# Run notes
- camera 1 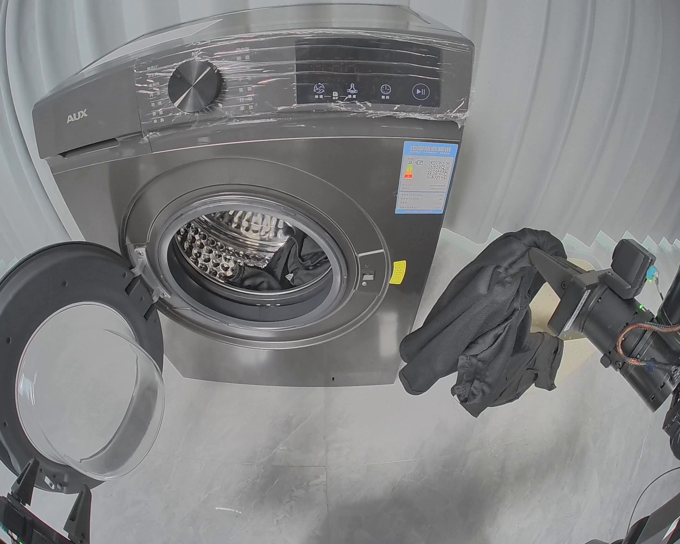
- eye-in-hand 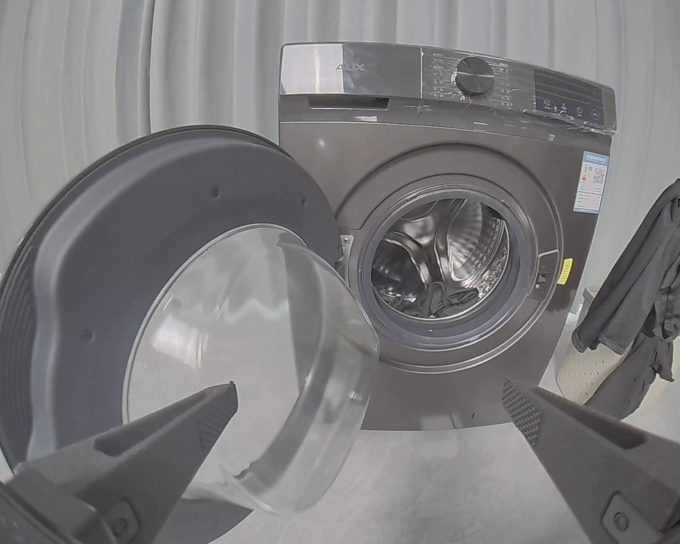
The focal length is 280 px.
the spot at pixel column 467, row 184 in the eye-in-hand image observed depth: 0.425 metres
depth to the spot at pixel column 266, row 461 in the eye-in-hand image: 0.345 metres
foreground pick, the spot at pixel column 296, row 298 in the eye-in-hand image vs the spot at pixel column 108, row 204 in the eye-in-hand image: The spot at pixel column 108, row 204 in the eye-in-hand image
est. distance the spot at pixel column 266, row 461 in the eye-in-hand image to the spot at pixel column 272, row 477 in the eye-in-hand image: 0.025 metres
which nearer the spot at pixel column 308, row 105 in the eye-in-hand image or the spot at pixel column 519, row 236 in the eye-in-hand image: The spot at pixel column 308, row 105 in the eye-in-hand image
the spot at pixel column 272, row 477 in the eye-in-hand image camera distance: 0.325 metres
